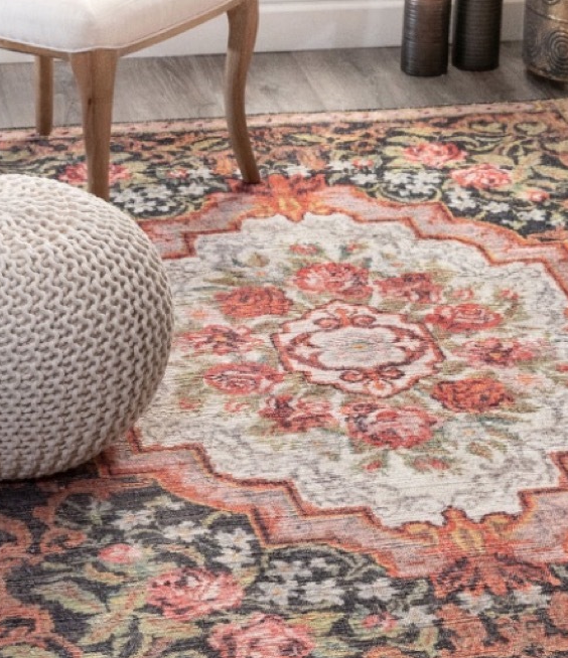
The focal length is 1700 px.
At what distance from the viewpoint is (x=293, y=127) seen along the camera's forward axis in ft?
12.2

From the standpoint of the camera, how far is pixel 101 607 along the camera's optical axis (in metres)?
2.21

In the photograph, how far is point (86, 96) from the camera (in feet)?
9.84

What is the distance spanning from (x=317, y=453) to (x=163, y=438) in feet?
0.77

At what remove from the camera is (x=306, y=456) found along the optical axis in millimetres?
2534

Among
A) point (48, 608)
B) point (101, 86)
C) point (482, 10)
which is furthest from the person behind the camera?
point (482, 10)

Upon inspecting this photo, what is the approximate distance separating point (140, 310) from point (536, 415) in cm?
67

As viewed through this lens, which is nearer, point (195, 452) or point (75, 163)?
point (195, 452)

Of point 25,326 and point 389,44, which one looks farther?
point 389,44

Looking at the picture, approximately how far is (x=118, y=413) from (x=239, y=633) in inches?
15.2

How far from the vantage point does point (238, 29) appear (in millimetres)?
3315

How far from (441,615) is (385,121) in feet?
5.79

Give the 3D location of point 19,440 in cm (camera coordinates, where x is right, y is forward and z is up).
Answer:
(-36, 233, -15)

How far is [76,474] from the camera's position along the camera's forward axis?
8.13 ft

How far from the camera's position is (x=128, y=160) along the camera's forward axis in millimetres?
3547

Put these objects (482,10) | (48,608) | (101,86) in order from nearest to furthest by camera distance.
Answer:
1. (48,608)
2. (101,86)
3. (482,10)

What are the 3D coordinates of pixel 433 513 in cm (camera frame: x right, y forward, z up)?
(21, 241, -26)

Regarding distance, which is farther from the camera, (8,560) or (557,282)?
(557,282)

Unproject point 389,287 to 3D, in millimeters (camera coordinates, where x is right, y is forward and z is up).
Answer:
(187, 3025, 74)

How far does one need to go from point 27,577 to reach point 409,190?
1.43m

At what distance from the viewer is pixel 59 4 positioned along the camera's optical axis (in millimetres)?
2950

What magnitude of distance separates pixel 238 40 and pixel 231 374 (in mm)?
860

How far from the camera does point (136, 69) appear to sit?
408 cm
